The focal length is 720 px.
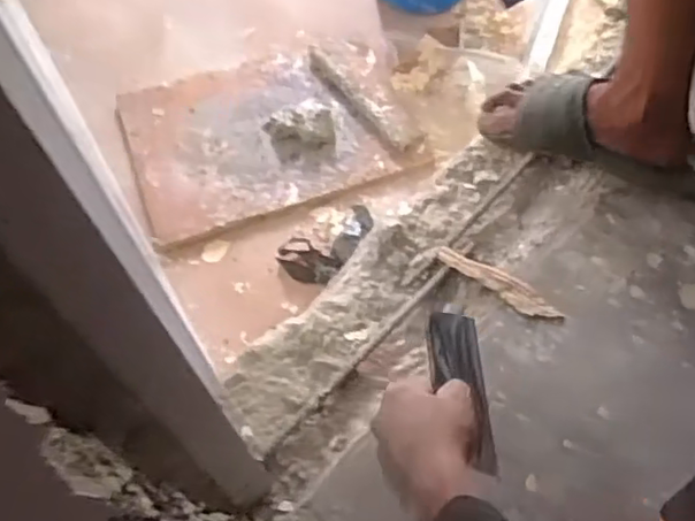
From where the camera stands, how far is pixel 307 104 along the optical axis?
1289mm

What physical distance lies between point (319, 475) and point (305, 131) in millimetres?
700

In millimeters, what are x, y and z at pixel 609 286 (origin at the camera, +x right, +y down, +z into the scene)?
(286, 29, 771)

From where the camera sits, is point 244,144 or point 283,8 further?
point 283,8

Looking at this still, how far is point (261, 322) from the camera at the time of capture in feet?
3.670

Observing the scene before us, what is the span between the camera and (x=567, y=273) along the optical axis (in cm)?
78.2

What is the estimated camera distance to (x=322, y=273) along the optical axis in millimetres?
1150

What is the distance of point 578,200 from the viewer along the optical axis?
0.836 m

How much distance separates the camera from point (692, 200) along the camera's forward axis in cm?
80.6

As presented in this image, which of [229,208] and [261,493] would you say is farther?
[229,208]

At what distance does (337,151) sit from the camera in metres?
1.236

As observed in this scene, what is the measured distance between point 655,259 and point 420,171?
0.503 metres

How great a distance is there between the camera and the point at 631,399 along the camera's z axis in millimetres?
713

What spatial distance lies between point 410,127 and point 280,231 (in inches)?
11.63

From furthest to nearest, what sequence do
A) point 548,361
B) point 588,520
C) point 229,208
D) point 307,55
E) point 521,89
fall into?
point 307,55 > point 229,208 > point 521,89 > point 548,361 > point 588,520

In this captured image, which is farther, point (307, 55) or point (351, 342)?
point (307, 55)

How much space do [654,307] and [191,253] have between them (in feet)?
2.360

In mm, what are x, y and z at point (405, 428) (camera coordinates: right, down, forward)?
(42, 121, 513)

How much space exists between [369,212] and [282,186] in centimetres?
15.5

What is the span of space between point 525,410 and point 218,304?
22.62 inches

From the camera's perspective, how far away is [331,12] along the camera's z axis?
4.708 ft

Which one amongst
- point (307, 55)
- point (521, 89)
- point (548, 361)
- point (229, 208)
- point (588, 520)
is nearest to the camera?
point (588, 520)

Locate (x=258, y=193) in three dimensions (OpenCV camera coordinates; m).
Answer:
(-0.148, -0.111, 1.216)
